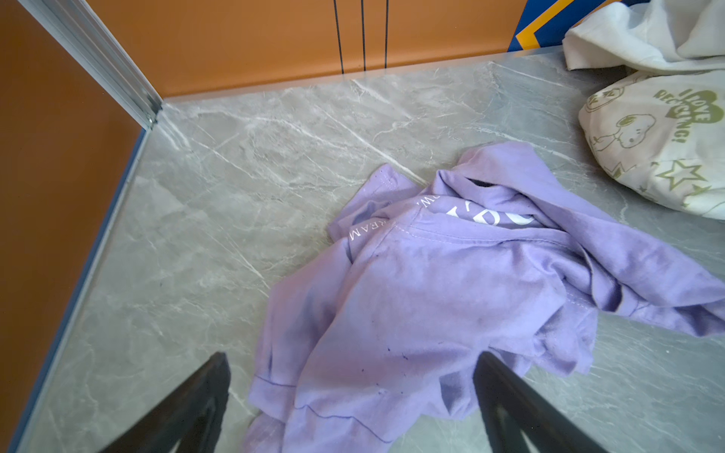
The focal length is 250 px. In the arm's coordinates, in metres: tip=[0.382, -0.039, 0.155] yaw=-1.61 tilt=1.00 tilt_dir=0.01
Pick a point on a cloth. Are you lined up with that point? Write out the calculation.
Cloth: pixel (469, 266)
Where the gripper would land if lowered vertically: (362, 374)
Offset right in the image ~ 0.082 m
Offset up in the image ~ 0.063 m
Image right, in the arm's axes = (cos(yaw), sin(yaw)) = (cos(-1.61), sin(-1.61)) = (-0.039, -0.999)
Image up, in the arm's axes = (-sin(yaw), cos(yaw)) = (0.999, -0.039)
Move = offset right * image right + offset up * image up = 0.082 * (-0.039, -0.999) + 0.063 * (0.999, -0.039) = (0.060, -0.084) m
Target = tip + move = (0.382, -0.039) + (0.060, -0.084) = (0.442, -0.123) m
Distance to move = sqrt(0.060**2 + (-0.084)**2) = 0.103 m
Lined up (within 0.02 m)? 0.103 >= 0.02, so no
